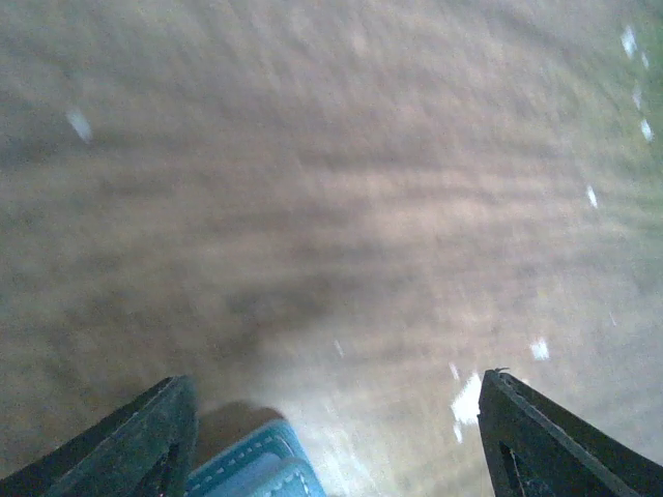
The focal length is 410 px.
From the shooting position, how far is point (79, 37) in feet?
0.295

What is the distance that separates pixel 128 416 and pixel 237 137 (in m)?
0.070

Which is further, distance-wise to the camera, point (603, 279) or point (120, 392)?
point (603, 279)

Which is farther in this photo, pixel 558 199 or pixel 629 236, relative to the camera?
pixel 629 236

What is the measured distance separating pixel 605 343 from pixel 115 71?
21.8 centimetres

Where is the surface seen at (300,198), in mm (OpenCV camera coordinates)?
(-10, -15, 115)

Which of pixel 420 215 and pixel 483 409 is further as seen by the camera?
pixel 420 215

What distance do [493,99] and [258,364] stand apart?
12.8cm

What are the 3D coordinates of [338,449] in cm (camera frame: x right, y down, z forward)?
(0.1, 5.9, 12.0)

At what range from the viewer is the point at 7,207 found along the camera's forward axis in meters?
0.083

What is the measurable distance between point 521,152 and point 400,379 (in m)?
0.101

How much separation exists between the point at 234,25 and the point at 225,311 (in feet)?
0.247

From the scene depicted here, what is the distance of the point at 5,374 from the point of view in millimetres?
83

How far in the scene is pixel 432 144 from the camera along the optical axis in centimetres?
13.8

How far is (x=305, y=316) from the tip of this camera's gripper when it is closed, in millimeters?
28

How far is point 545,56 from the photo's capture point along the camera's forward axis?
0.555ft

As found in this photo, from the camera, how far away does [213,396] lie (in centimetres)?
10.3

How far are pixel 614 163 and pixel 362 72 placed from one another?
0.144 m

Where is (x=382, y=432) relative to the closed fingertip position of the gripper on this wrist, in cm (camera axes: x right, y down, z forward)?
(1.4, 2.2, 3.2)

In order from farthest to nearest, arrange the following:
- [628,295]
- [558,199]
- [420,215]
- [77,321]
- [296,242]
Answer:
1. [628,295]
2. [558,199]
3. [420,215]
4. [296,242]
5. [77,321]

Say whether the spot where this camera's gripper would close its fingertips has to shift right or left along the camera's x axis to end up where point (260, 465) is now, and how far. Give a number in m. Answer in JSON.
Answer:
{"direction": "left", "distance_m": 0.018}

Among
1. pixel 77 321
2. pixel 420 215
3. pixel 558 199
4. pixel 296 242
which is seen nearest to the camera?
pixel 77 321

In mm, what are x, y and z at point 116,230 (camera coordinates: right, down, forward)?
(-50, -5, 93)

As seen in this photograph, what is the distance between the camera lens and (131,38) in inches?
3.73

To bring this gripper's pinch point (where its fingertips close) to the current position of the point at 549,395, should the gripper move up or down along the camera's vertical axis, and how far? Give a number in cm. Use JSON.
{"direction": "down", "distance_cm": 2.5}

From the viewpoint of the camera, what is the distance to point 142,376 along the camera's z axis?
9.5 cm

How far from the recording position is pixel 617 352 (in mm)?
192
